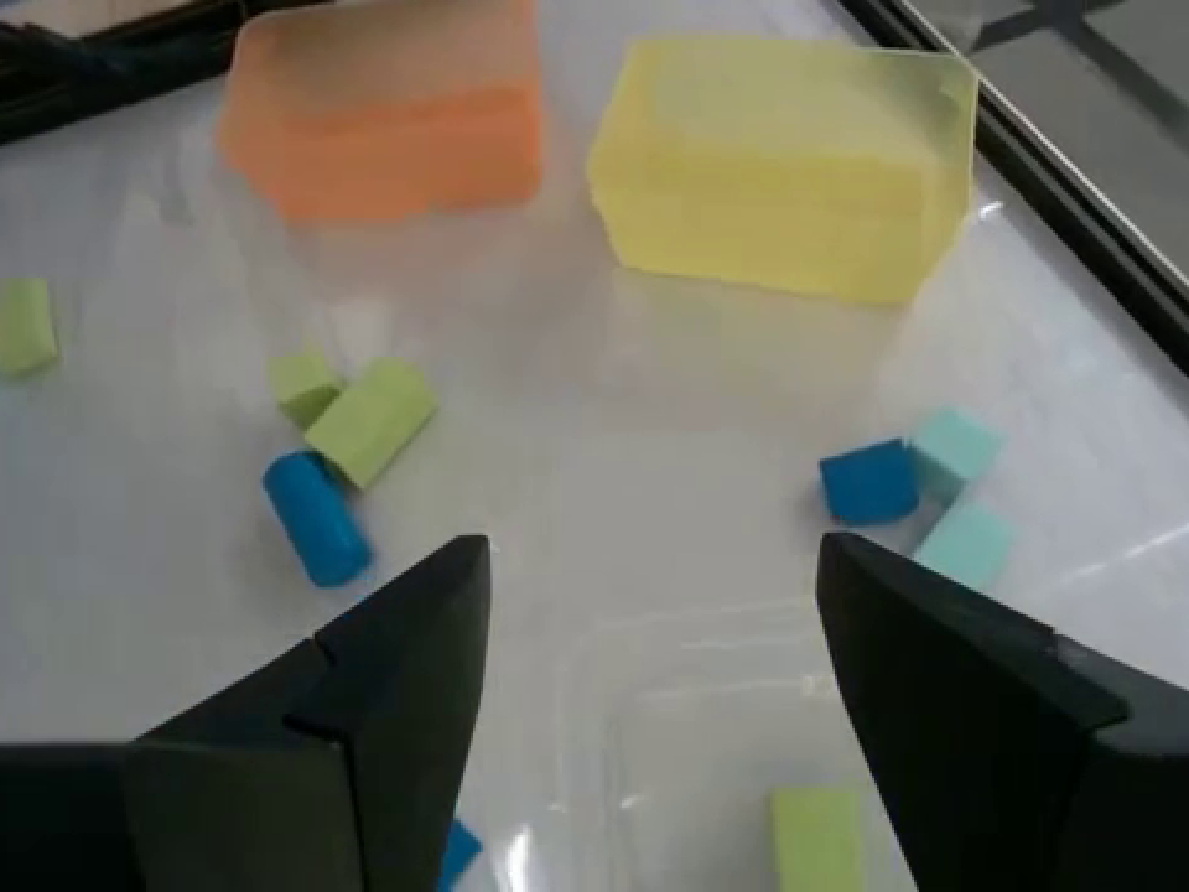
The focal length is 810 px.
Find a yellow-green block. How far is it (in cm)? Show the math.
Pixel: (367, 424)
Edge pixels: (333, 462), (419, 369)
Span in pixels = sqrt((419 - 333)^2 + (462 - 369)^2) = 127 px
Physical span ≈ 6.2 cm
Distance = focal length * physical span / span in pixels = 810 * 6.2 / 127 = 39.5 cm
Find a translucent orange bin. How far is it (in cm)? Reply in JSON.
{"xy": [385, 90], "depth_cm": 53.4}
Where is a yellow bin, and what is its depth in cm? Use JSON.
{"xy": [781, 164], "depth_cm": 47.9}
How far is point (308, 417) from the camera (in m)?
0.42
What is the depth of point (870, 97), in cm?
45.2
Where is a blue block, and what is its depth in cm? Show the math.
Pixel: (300, 491)
Edge pixels: (286, 455), (349, 582)
Span in pixels = sqrt((349 - 286)^2 + (582 - 455)^2) = 142 px
Physical span ≈ 6.9 cm
Distance = focal length * physical span / span in pixels = 810 * 6.9 / 142 = 39.4 cm
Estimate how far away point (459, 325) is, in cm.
45.4
